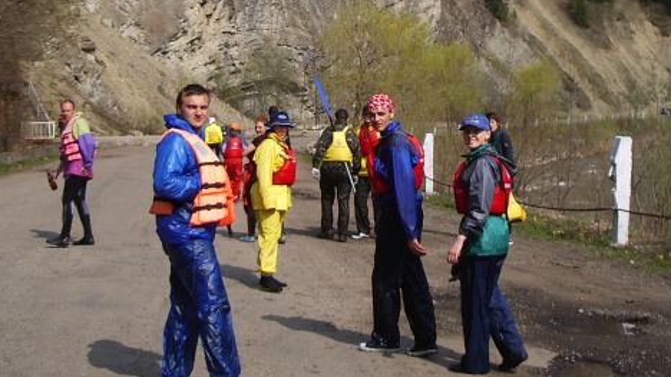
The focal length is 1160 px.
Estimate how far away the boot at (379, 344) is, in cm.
802.0
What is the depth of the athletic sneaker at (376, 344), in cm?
802.0
